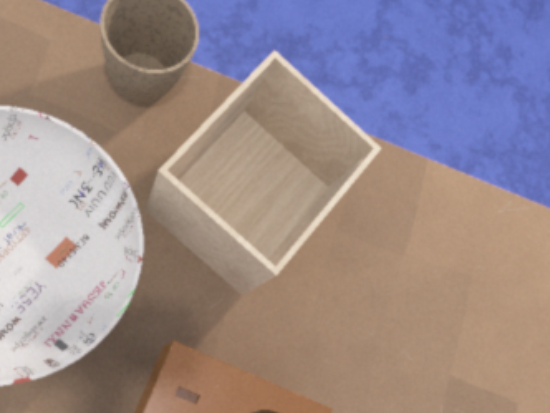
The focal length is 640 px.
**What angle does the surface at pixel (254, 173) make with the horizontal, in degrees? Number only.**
0

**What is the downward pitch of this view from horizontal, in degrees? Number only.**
67

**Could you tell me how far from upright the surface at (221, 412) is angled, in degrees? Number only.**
90

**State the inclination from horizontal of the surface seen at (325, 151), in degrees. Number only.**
90

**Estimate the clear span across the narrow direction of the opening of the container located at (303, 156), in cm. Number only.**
7

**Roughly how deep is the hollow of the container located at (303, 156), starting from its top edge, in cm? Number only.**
6

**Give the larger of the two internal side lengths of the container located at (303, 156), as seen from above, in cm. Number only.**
8

